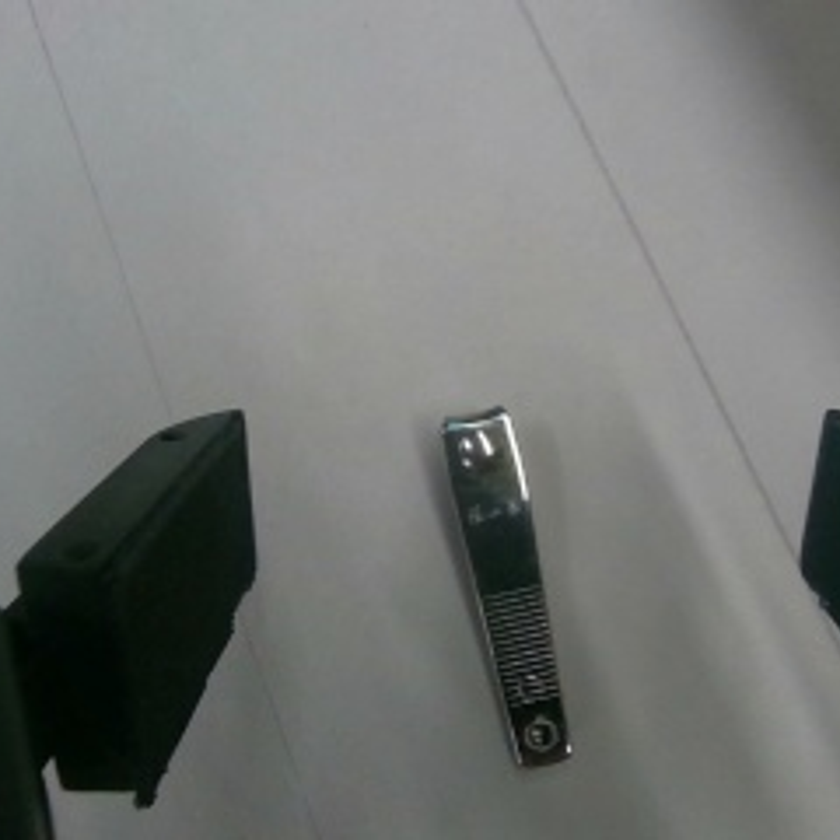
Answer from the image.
Operator: I'm curious how wide the small silver nail clipper at [509, 579] is. Measure in cm. Reply in plain English.
Robot: 1.1 cm
Operator: Whats the length of the small silver nail clipper at [509, 579]
Measure in cm. Reply in plain English.
Robot: Somewhere around 5.7 cm.
